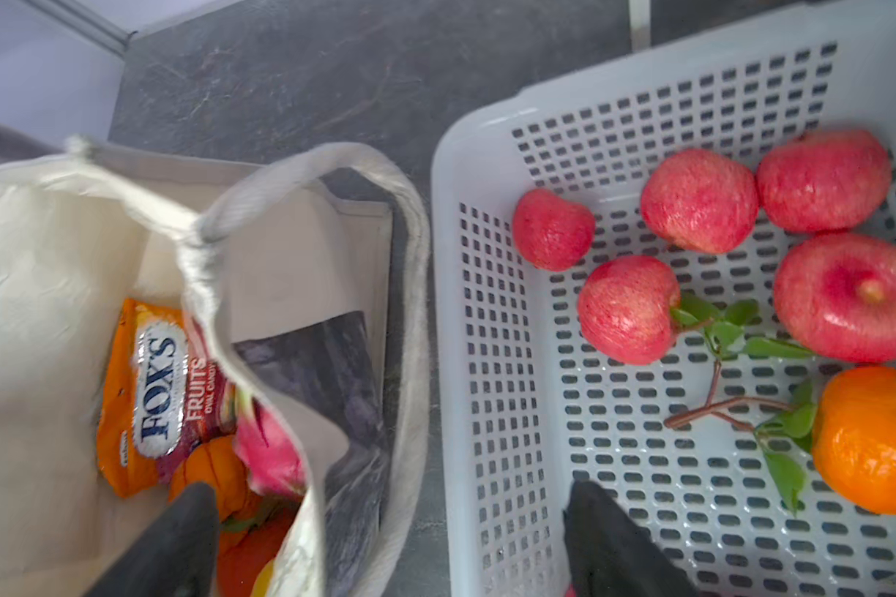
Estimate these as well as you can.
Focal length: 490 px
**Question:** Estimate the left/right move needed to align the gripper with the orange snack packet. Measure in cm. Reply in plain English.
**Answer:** The arm's lateral step to align the jaws with the orange snack packet is 16.5 centimeters left.

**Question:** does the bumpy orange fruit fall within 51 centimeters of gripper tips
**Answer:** Yes.

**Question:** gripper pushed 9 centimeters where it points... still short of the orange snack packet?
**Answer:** Yes.

